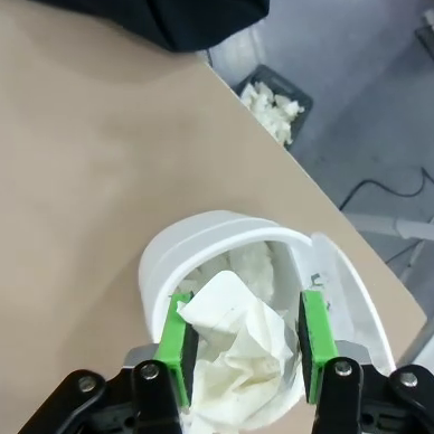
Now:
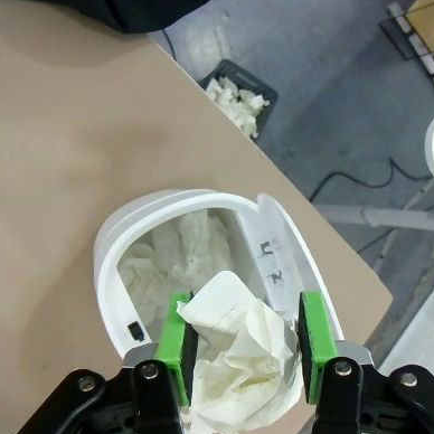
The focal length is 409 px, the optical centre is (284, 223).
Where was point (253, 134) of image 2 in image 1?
[287, 141]
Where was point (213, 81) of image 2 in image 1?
[248, 86]
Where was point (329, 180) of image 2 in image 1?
[360, 188]
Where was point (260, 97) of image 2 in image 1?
[295, 104]
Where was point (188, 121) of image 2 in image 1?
[235, 142]
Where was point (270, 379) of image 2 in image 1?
moved
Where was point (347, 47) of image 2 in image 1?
[382, 54]
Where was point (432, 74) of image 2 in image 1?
out of view
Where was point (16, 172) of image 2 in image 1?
[59, 189]
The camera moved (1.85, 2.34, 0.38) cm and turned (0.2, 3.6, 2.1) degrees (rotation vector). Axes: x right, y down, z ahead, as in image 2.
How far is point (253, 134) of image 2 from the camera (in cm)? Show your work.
In image 1: (287, 141)
Lens distortion: small
With the camera's turn undone = (287, 141) rotated by (-0.2, -3.6, -2.1) degrees = (258, 143)
Shift in y = 143 - 134 = 9 px, too small to triangulate
Estimated depth: about 128.8 cm
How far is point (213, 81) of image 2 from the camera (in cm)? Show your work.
In image 1: (248, 86)
Lens distortion: too large to triangulate
Estimated depth: about 120.5 cm
